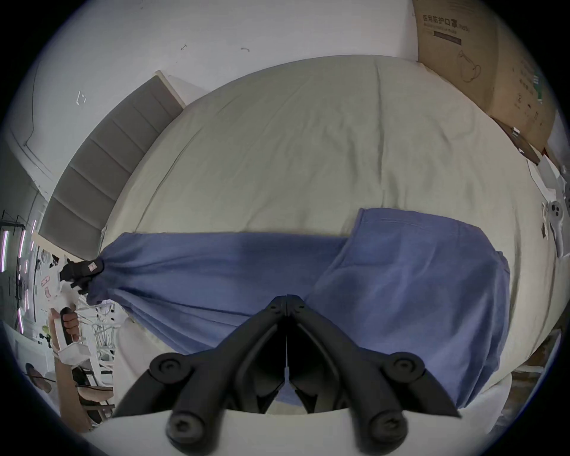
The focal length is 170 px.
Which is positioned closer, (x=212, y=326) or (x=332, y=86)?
(x=212, y=326)

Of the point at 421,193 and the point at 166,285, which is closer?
the point at 421,193

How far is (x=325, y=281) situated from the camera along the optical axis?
0.15 meters

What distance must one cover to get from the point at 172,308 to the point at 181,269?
0.201 ft

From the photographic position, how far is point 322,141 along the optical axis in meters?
0.23

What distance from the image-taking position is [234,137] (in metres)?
0.32

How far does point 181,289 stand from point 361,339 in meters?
0.22

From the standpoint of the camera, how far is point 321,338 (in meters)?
0.06

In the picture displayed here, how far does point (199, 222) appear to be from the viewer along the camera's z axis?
23.7cm

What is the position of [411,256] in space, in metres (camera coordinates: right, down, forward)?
(0.120, 0.026, 0.130)

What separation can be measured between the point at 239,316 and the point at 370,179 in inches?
8.55

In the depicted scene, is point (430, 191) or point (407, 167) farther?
point (407, 167)

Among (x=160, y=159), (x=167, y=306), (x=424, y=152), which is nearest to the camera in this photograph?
(x=424, y=152)

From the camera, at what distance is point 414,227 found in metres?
0.14

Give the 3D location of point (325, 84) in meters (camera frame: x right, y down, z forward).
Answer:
(0.109, -0.384, 0.333)

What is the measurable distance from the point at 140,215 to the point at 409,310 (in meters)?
0.55

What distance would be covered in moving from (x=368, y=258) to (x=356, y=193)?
0.246 feet

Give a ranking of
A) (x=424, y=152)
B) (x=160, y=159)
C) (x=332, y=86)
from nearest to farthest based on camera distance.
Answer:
(x=424, y=152), (x=332, y=86), (x=160, y=159)

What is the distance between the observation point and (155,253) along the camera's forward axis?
22.9 cm

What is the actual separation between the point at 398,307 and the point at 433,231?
0.09 meters

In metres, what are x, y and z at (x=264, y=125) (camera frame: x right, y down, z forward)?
(-0.041, -0.211, 0.302)

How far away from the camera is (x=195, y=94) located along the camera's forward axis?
803 millimetres

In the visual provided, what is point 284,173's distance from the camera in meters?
0.22
